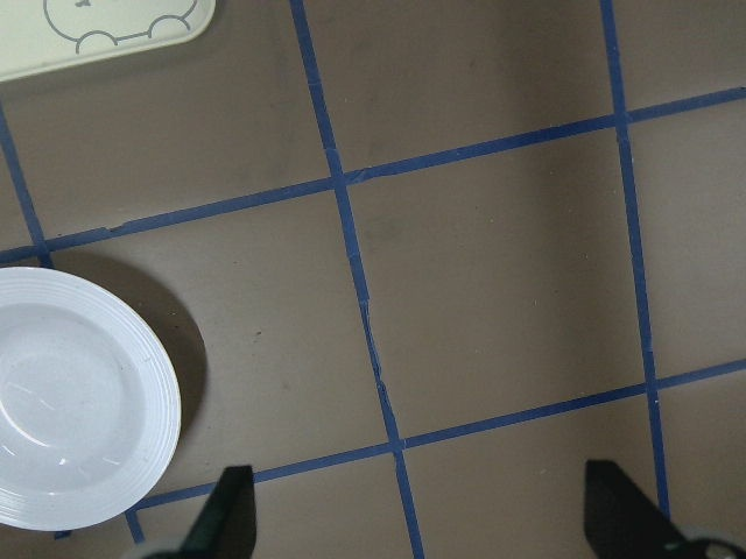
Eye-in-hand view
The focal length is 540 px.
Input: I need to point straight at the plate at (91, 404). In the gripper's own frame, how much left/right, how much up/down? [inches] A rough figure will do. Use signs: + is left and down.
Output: (10, 3)
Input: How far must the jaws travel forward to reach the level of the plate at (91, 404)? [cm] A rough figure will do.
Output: 29
